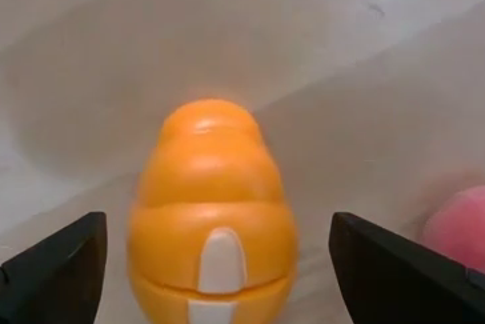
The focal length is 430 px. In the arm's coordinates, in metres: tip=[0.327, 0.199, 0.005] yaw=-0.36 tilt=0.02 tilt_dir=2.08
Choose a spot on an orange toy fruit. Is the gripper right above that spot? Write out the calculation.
Orange toy fruit: pixel (213, 242)
Spot straight below the gripper: (227, 235)
Gap right in the picture ≈ -0.004 m
Gap up in the picture ≈ 0.007 m
Picture right, in the arm's axes = (cos(yaw), sin(yaw)) = (cos(-0.36), sin(-0.36)) = (0.936, -0.352)
Picture up, in the arm's axes = (-sin(yaw), cos(yaw)) = (0.352, 0.936)
Move = gap right × picture right + gap up × picture up = -0.004 × (0.936, -0.352) + 0.007 × (0.352, 0.936) = (-0.001, 0.008) m
Goal = tip + move = (0.327, 0.199) + (-0.001, 0.008) = (0.326, 0.207) m
Distance to move = √((-0.001)² + 0.008²) = 0.008 m
Lined up (within 0.02 m)? 0.008 < 0.02, so yes
